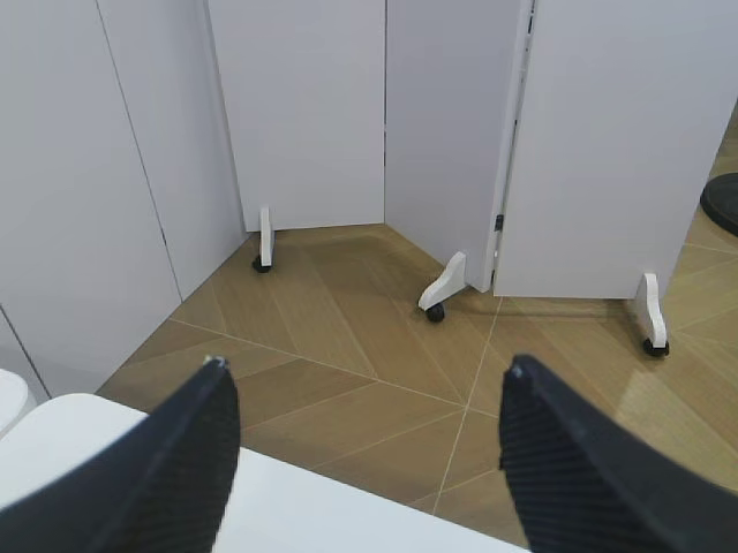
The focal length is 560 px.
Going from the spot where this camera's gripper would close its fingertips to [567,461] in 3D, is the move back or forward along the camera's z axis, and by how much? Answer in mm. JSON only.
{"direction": "back", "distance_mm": 36}

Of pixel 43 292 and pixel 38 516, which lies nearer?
pixel 38 516

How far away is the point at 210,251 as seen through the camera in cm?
154.0

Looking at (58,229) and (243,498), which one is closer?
(243,498)

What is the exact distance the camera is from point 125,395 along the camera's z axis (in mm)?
1206

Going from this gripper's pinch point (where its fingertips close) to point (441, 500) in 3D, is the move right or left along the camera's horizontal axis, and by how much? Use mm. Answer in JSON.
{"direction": "right", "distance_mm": 123}

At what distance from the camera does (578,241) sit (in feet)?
4.185

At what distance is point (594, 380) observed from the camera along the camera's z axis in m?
1.231

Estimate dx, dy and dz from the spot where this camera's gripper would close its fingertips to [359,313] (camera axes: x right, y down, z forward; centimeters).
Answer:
(-3.0, 12.4, 129.0)

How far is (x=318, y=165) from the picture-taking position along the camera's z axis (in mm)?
1500

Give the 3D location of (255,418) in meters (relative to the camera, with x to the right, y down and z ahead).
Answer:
(-0.236, 0.335, 1.153)

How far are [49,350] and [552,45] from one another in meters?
1.071

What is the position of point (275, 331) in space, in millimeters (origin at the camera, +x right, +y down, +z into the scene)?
(-234, 186, 1366)

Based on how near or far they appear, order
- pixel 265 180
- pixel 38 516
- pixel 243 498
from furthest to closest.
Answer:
pixel 265 180 → pixel 243 498 → pixel 38 516

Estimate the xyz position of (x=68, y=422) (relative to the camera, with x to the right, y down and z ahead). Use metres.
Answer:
(-0.187, 0.104, 0.353)

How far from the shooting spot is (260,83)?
1.356 metres

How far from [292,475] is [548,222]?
1.045 meters

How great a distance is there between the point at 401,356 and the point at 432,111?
55.9 centimetres

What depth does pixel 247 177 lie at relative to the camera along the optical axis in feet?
4.998

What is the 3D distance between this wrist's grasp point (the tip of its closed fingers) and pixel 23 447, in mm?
309

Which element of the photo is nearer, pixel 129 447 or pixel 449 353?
pixel 129 447

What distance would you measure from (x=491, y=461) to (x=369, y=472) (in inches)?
9.06

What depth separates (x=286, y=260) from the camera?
159.1 centimetres

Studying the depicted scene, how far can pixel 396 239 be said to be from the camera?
5.471ft

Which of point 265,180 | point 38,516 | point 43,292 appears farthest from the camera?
point 265,180

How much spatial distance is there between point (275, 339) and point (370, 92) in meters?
0.637

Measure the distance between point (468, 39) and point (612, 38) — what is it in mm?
259
